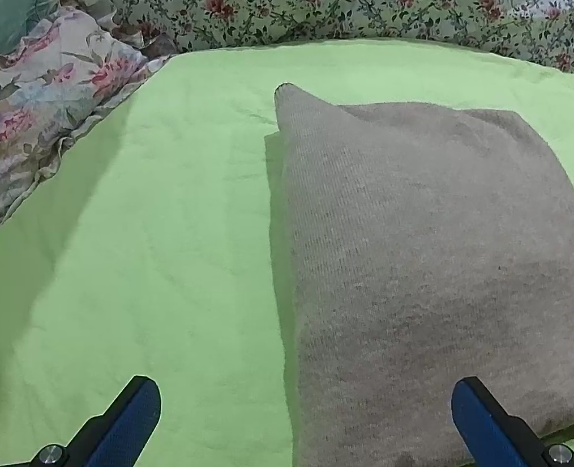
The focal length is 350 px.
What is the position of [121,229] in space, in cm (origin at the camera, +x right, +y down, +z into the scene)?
(-16.0, -0.8, 31.2)

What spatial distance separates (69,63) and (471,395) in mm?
611

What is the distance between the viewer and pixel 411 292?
0.167 metres

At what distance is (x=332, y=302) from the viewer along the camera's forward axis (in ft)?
0.571

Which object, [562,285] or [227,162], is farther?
[227,162]

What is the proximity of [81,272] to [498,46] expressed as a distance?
0.698 m

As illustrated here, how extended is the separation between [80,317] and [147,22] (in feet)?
1.778

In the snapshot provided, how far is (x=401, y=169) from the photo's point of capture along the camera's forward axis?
0.710 ft

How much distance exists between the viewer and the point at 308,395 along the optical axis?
0.160 m

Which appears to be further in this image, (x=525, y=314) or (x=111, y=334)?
(x=111, y=334)

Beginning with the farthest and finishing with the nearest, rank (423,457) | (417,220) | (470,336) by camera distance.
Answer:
(417,220) > (470,336) > (423,457)

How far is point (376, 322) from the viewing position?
16.3 cm

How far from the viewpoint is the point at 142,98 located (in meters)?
0.473

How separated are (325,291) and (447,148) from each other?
0.517 ft

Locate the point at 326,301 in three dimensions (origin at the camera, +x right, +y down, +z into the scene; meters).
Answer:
(0.020, 0.035, 0.176)

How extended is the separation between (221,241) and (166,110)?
0.861 ft

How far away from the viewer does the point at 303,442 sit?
14.8 cm

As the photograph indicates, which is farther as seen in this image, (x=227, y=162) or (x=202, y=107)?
(x=202, y=107)

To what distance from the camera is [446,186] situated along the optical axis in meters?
0.206

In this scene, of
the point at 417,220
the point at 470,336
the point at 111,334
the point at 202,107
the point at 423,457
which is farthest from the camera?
the point at 202,107

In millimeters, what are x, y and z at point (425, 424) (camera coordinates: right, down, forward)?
(65, 88, 137)

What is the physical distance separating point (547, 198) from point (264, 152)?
26.5cm

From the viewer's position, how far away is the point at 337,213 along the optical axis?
0.203m
